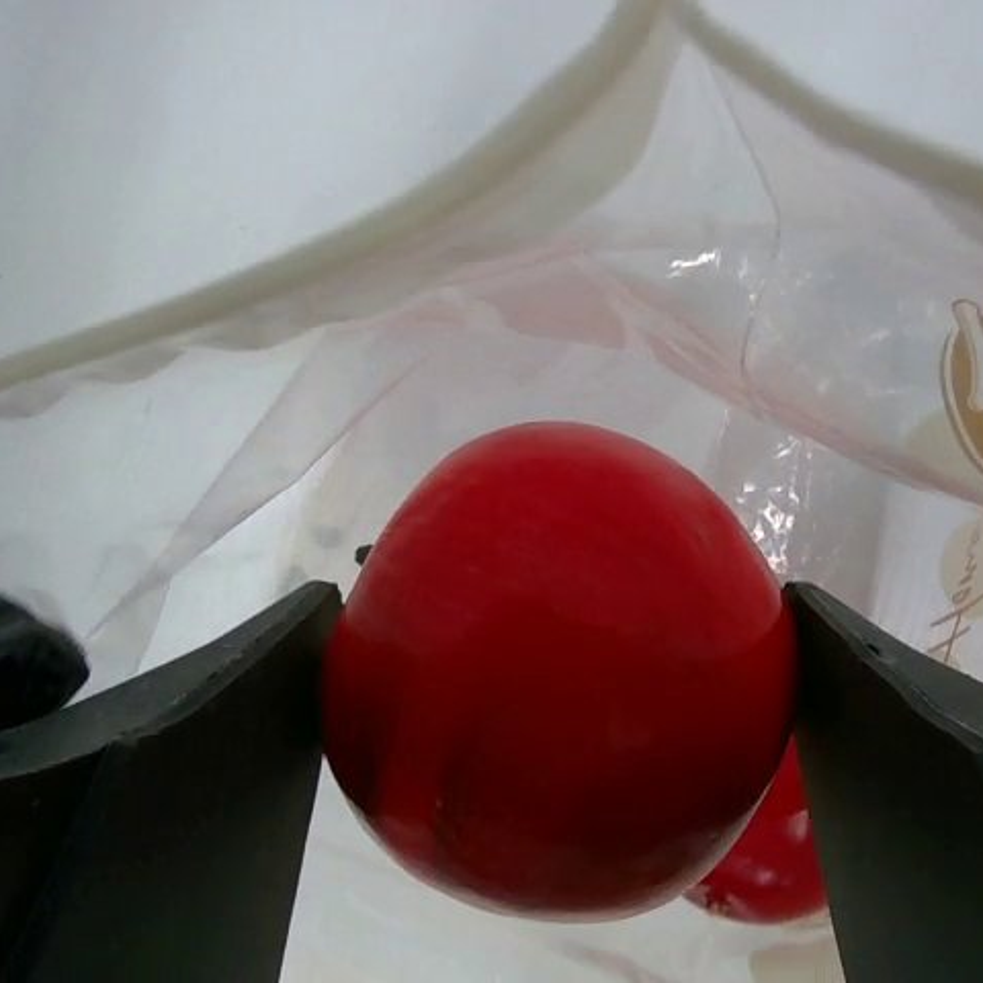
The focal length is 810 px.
Input: Which way must the bag near (x=949, y=379) move to reach the glossy red fruit near (x=558, y=695), left or right?
(a) right
(b) left
Output: b
Input: To reach the bag near (x=949, y=379), which is stationary, would the glossy red fruit near (x=558, y=695) move closer to the camera or farther from the camera?
(a) closer
(b) farther
Output: b
Input: In the image, should the bag near (x=949, y=379) move up or down to reach the glossy red fruit near (x=558, y=695)?
(a) down
(b) up
Output: a
Input: From what you can see, is the glossy red fruit near (x=558, y=695) too wide to fit between fingers opened to 3 cm?
(a) Yes
(b) No
Output: a
